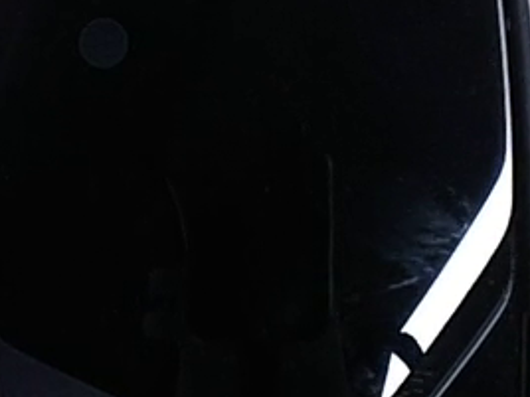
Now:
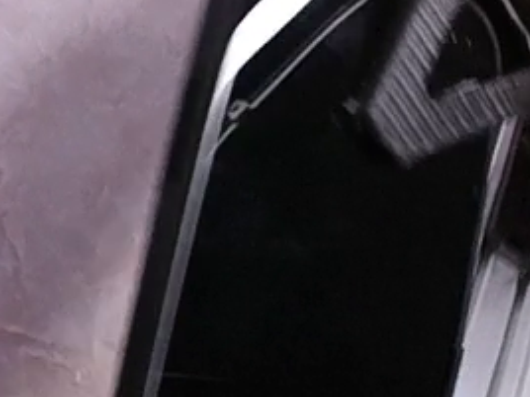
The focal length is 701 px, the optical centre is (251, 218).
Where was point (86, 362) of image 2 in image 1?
hidden
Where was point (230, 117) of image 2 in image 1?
moved
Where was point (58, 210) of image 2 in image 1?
out of view
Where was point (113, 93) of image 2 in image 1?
out of view
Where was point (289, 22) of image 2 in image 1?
out of view
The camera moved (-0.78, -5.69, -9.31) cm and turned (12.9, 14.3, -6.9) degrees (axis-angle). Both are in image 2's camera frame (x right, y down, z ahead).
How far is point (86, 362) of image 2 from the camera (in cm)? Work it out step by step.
In image 1: hidden, so can't triangulate
Depth ≈ 27.9 cm
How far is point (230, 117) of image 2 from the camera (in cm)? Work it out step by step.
In image 1: it moved, so can't triangulate
Depth ≈ 12.1 cm
